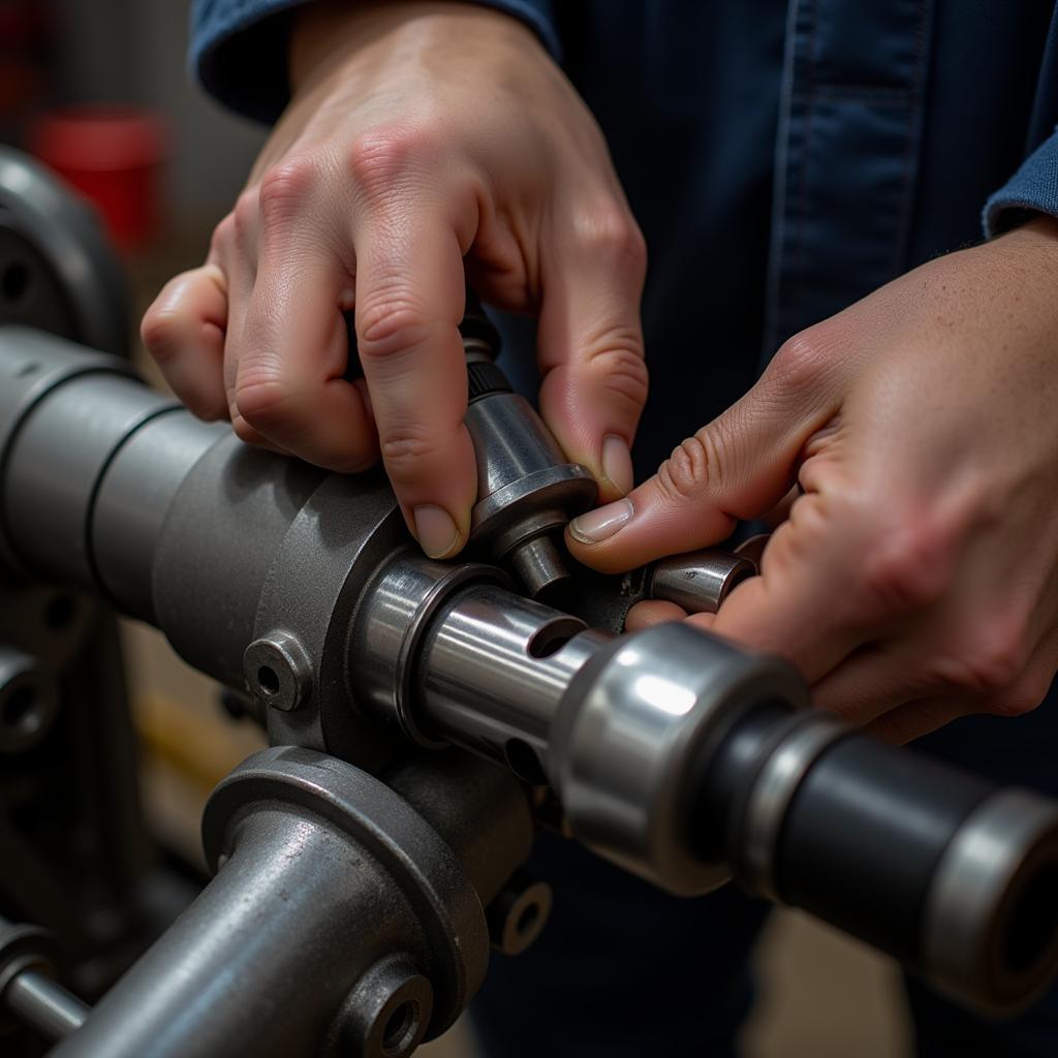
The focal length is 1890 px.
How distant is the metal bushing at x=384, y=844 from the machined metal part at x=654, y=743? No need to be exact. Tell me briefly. About 8 centimetres, straight-line.
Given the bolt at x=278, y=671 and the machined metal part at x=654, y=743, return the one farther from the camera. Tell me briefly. Looks like the bolt.
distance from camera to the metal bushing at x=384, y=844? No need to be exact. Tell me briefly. 40 centimetres or so.
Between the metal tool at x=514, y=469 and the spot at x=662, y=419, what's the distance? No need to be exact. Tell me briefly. Around 20 centimetres.
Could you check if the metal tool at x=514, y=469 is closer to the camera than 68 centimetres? yep
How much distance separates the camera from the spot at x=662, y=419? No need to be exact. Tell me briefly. 63 centimetres or so.
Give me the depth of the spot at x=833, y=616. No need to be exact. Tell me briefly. It's about 39 centimetres away.
